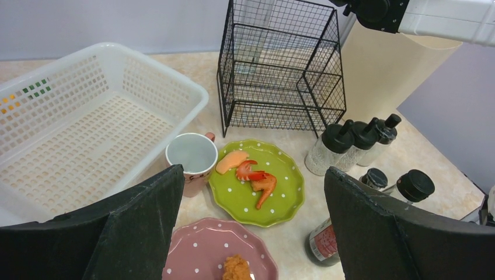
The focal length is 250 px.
**Question:** Closer to the gripper's fingertips: the pink plate at 212,239 or the bottle at 334,143?
**Answer:** The pink plate

**Question:** If the bottle at 334,143 were picked up and set down at the green plate at 236,198, which way would it have moved across the image: left or right?
**Answer:** Left

**Question:** Horizontally in the photo, is the path from the bottle at 334,143 to the mug at 191,151 to the right or to the left?
**Answer:** Left

**Question:** To be placed on the green plate at 236,198, does the mug at 191,151 have to go down or up in the frame?
**Answer:** Down

